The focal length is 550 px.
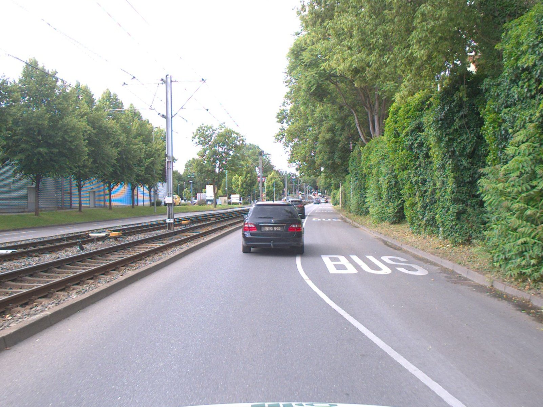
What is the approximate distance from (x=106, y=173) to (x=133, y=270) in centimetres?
4632

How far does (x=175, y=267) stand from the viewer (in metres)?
12.4

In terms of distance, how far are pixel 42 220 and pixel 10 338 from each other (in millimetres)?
42532

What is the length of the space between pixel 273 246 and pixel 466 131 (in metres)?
6.14

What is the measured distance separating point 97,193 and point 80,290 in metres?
73.7

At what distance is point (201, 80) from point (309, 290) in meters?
20.1

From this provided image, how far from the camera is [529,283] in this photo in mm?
8904

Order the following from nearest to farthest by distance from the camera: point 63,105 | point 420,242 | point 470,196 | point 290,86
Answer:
point 470,196 < point 420,242 < point 63,105 < point 290,86

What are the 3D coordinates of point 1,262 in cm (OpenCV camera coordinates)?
(-685, 143, 1386)

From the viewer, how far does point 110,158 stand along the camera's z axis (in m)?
56.8

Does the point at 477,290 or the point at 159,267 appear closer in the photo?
the point at 477,290

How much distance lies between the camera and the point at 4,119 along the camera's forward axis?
35531 mm

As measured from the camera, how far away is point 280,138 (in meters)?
66.3

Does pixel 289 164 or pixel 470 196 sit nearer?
pixel 470 196

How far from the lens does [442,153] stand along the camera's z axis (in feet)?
50.1

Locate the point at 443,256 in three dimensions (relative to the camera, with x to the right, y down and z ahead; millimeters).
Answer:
(4317, 1266, 13851)

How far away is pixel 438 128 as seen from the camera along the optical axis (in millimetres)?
15366

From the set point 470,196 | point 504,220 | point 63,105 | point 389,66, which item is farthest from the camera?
point 63,105

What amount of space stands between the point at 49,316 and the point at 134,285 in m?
3.20

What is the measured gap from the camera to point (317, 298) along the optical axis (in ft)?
28.1

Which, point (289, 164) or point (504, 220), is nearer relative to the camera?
point (504, 220)

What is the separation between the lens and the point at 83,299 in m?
7.56

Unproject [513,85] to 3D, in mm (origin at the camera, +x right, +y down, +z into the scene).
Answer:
(4304, -1989, 9767)
